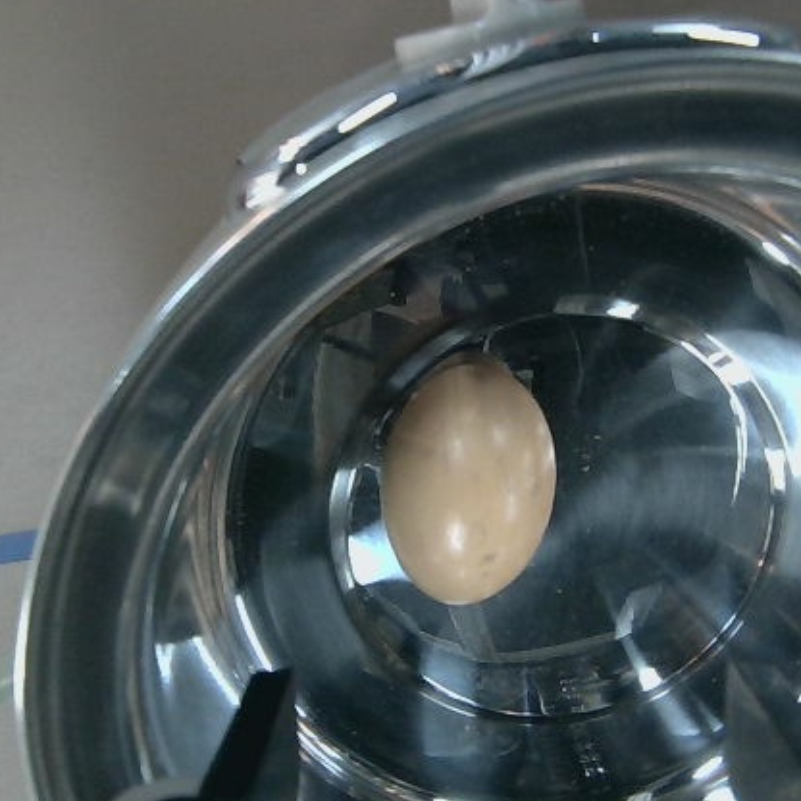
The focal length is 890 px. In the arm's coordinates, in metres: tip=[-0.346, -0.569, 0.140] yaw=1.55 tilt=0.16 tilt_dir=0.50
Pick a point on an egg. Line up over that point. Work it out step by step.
Egg: pixel (468, 468)
Spot straight below the gripper: (441, 457)
Offset right in the picture ≈ -0.006 m, after correcting for the viewing angle (in raw pixels, the point is right of the landing spot)
Offset up in the picture ≈ 0.044 m
Picture right, in the arm's axes = (cos(yaw), sin(yaw)) = (cos(1.55), sin(1.55)) = (0.021, 1.000)
Picture up, in the arm's axes = (-sin(yaw), cos(yaw)) = (-1.000, 0.021)
Move = offset right × picture right + offset up × picture up = -0.006 × (0.021, 1.000) + 0.044 × (-1.000, 0.021) = (-0.044, -0.005) m
Target = tip + move = (-0.346, -0.569) + (-0.044, -0.005) = (-0.390, -0.574) m
Length of the move = √((-0.044)² + (-0.005)²) = 0.044 m
Lined up before the move (within 0.02 m)? 0.044 ≥ 0.02, so no
